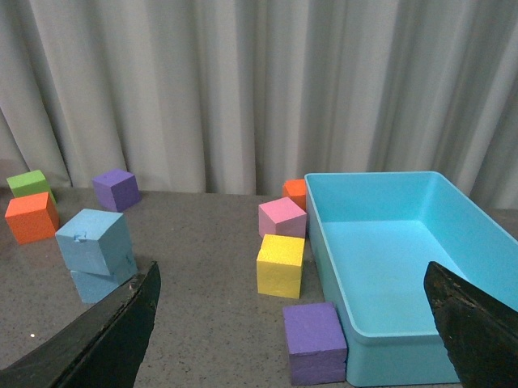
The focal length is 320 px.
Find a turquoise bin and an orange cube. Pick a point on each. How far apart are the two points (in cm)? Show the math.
Turquoise bin: at (380, 224), depth ~ 60.0 cm
Orange cube: at (31, 214), depth ~ 54.4 cm
Difference in the image plane ~ 61.5 cm
Depth difference = 60.0 - 54.4 = 5.6 cm
Total distance = sqrt(difference in the image plane**2 + depth difference**2) = sqrt(61.5**2 + 5.6**2) = 61.8 cm
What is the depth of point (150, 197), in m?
0.691
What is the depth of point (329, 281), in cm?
38.8
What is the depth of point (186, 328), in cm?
40.8
